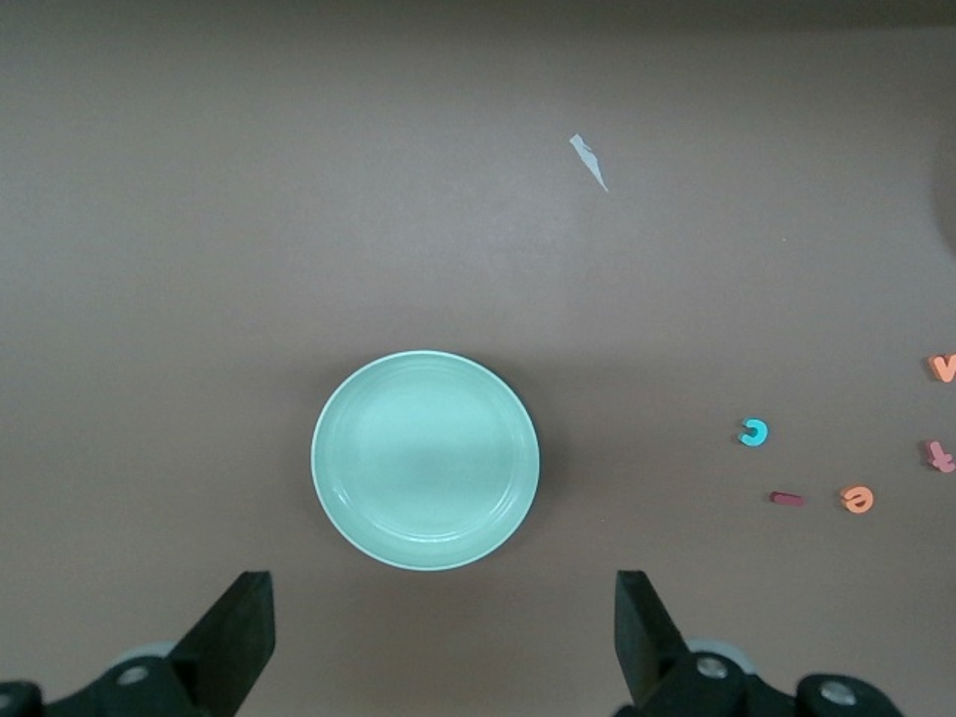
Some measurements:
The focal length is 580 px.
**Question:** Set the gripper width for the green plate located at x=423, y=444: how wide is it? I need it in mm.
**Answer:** About 196 millimetres.

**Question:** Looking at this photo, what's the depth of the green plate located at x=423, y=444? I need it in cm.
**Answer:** I'd estimate 51.9 centimetres.

